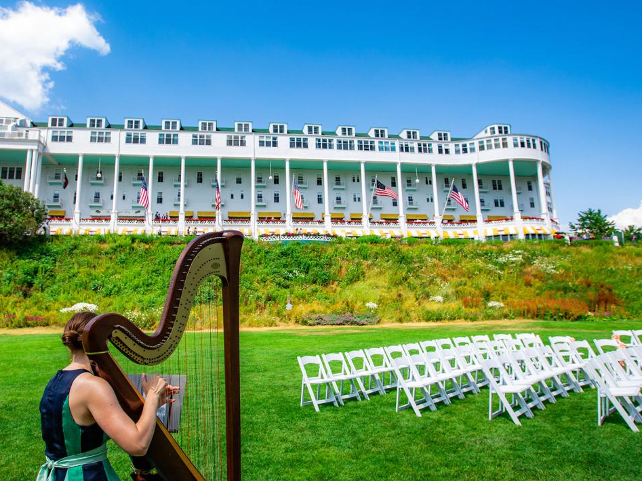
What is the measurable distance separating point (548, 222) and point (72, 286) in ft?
131

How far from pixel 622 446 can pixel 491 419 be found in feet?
5.79

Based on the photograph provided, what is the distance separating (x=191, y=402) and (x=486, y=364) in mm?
5090

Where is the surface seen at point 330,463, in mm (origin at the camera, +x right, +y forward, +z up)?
(121, 5951, -2894)

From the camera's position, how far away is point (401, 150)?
158 feet

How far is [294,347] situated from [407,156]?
119ft

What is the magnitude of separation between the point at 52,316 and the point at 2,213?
11957mm

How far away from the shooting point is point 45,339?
16.0 m

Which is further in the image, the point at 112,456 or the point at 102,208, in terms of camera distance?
the point at 102,208

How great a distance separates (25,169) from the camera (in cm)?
4221

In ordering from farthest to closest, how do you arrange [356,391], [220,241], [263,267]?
[263,267], [356,391], [220,241]

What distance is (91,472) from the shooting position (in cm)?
259

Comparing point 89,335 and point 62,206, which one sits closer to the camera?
point 89,335

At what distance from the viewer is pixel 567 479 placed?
5.50 m

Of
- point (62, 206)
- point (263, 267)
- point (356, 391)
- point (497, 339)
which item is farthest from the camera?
point (62, 206)

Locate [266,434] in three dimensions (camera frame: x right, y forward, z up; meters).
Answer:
(-0.83, 6.90, -2.94)

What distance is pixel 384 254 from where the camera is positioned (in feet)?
108

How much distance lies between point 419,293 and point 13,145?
119 feet

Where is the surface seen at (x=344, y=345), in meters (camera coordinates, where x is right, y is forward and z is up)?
(0.77, 14.93, -3.44)

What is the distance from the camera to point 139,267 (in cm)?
2803

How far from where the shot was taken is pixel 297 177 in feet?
159

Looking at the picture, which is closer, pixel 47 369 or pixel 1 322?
pixel 47 369

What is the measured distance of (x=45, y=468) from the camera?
2599 mm
